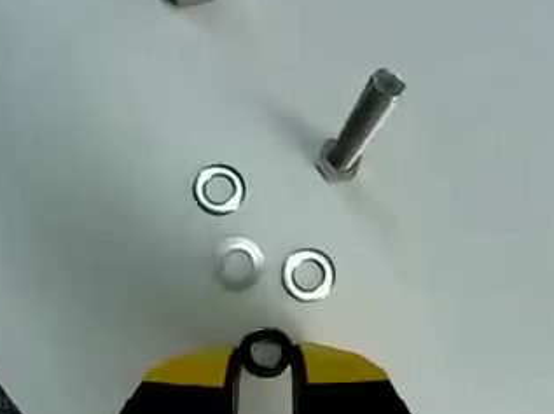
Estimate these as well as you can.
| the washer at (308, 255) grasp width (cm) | 1.9 |
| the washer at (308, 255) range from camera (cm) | 13.2 |
